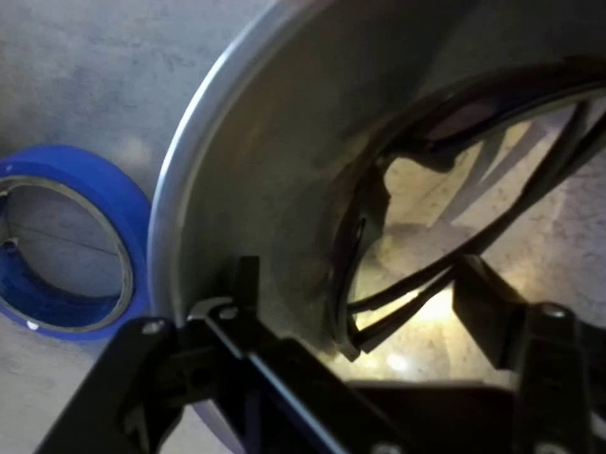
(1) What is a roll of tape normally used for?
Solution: It is used for sticking, sealing or masking things.
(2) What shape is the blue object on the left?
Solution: A round ring
(3) I need to know which is nearer the camera, the blue tape roll at (115,183) or pixel (432,433).
Solution: Pixel (432,433) is the nearer one.
(4) pixel (88,186) further than 12 inches from cam
Write 1 for yes and 0 for no.
Solution: 0
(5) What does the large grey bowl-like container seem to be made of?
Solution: Shiny metal
(6) Along the viewing direction, how far away is pixel (55,109)? Round it.
Solution: About 8 inches from the camera.
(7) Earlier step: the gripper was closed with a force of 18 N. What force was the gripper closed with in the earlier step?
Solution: The gripper was closed with a force of 18 N.
